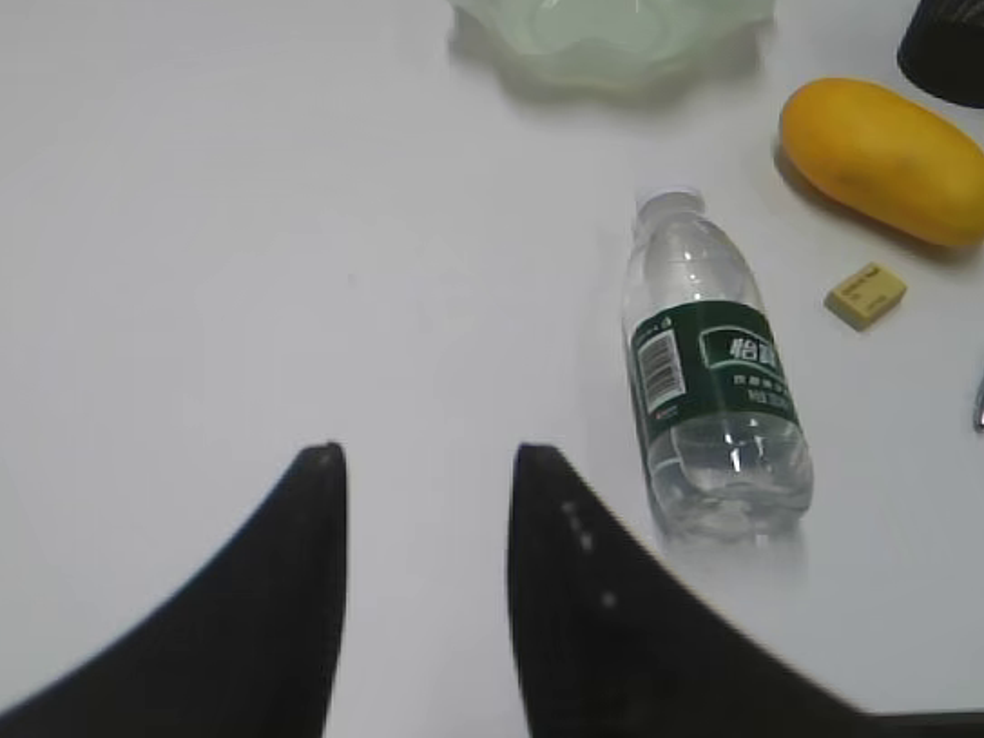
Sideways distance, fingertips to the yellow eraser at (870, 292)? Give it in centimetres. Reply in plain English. The lateral move that lines the hand up with the yellow eraser at (870, 292) is 22 centimetres right.
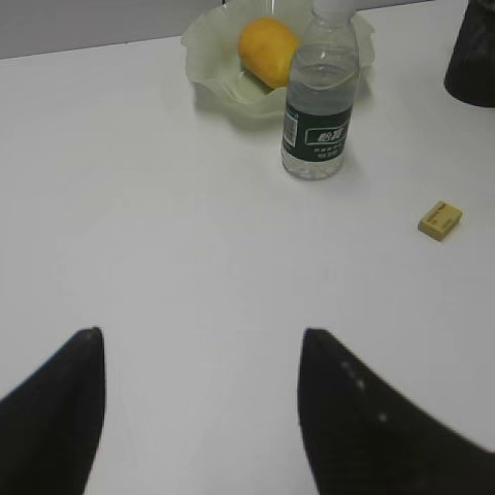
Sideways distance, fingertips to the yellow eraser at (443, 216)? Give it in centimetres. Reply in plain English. The lateral move that lines the hand up with the yellow eraser at (443, 216) is 21 centimetres right.
